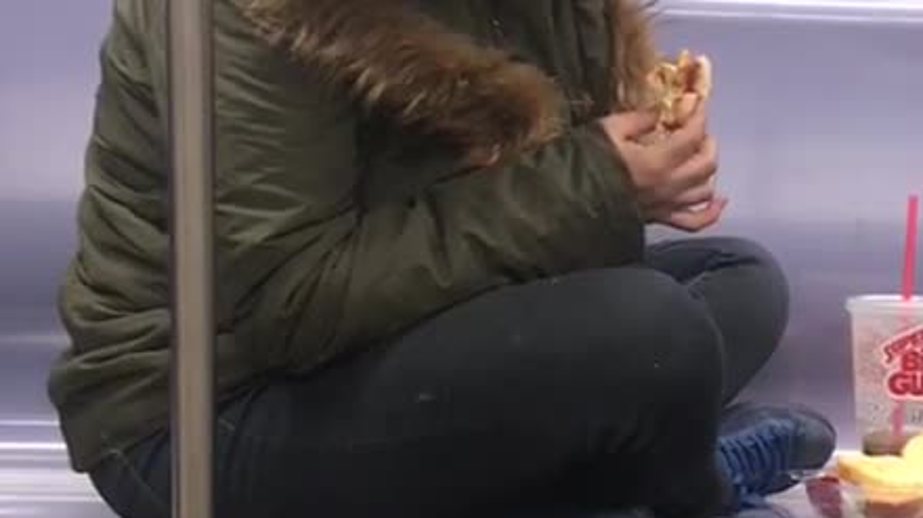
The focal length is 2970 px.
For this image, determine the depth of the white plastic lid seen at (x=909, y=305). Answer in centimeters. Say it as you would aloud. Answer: Two hundred ninety-six centimetres.
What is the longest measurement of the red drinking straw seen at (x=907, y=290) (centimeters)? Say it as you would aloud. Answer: Twenty-five centimetres.
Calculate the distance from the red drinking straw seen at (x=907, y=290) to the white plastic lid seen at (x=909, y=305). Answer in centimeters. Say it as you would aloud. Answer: Eleven centimetres.
